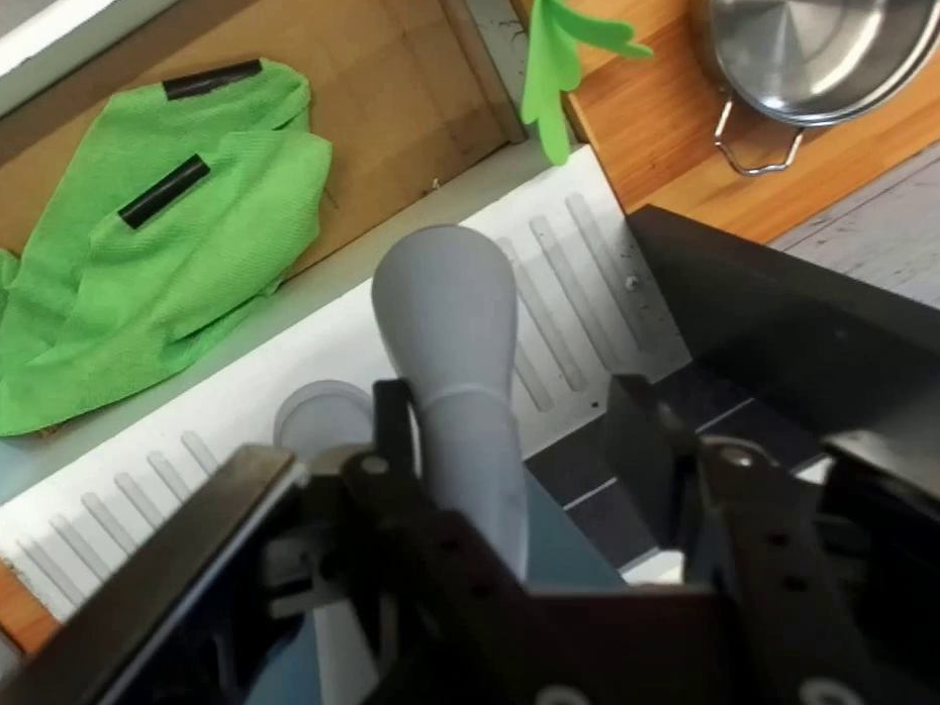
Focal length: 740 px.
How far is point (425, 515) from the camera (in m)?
0.102
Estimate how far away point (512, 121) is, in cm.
38.9
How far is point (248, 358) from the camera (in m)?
0.315
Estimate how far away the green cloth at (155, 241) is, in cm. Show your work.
Real size ≈ 23.0 cm
Edges: (3, 435), (290, 70)
Size in the image = √((290 − 3)² + (435 − 70)²) = 464 px
Depth = focal length × real size / size in the image = 740 × 23.0 / 464 = 36.7 cm
